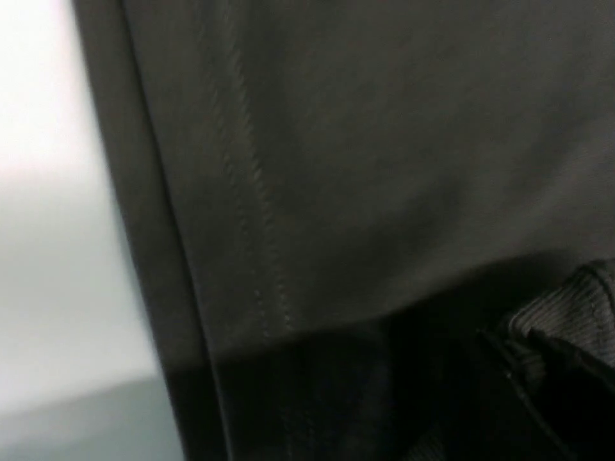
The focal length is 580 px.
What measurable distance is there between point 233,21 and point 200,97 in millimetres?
17

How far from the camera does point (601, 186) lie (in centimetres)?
15.2

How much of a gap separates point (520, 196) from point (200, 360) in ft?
0.290

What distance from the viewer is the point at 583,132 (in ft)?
0.489

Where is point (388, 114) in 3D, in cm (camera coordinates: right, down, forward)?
(1.9, -2.7, 13.5)

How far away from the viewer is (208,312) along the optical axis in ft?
0.446

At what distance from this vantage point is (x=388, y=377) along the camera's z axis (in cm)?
14.8

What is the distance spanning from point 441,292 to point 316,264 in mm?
33

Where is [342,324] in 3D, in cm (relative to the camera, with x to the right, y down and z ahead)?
(0.9, 2.3, 14.1)

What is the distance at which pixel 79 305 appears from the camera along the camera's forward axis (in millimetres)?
138

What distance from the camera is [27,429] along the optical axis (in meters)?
0.147

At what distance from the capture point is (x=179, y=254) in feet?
0.444

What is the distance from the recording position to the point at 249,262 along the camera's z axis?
13.4 centimetres

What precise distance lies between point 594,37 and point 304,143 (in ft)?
0.260

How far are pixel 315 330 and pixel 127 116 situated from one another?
66 millimetres

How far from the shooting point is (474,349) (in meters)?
0.108

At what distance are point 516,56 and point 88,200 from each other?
0.107 m

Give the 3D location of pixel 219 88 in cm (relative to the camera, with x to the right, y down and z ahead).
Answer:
(-1.9, -3.1, 12.5)
